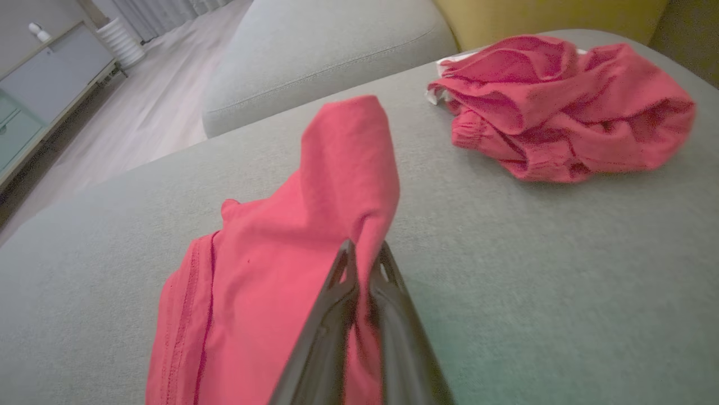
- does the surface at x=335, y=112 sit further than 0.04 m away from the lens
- Yep
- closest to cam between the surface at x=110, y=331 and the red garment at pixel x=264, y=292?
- The red garment at pixel x=264, y=292 is nearer the lens.
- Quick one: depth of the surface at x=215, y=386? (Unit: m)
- About 0.154 m.
